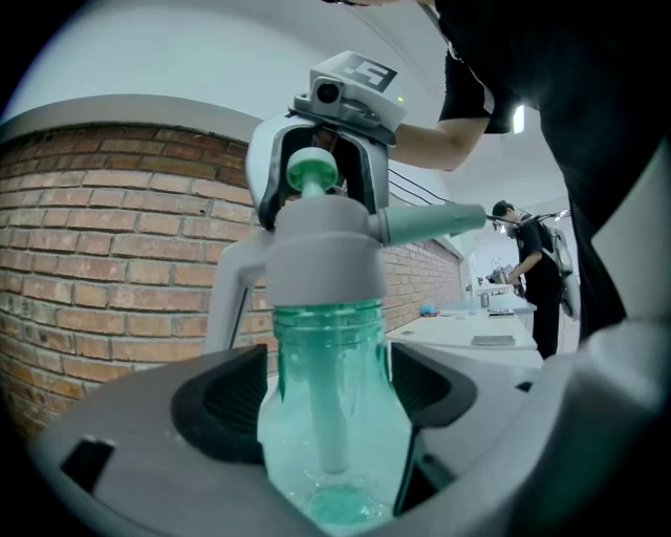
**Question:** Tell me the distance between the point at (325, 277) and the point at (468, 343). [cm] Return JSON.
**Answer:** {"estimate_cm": 66.6}

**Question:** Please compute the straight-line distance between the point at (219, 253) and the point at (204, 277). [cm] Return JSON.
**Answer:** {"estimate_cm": 6.9}

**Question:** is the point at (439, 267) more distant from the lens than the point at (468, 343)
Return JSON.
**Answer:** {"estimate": true}

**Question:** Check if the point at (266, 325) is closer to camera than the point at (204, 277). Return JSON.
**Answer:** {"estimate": false}

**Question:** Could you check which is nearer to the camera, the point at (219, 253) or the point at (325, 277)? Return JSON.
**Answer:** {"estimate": "point at (325, 277)"}

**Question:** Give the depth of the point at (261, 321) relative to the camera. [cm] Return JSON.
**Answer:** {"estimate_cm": 38.4}

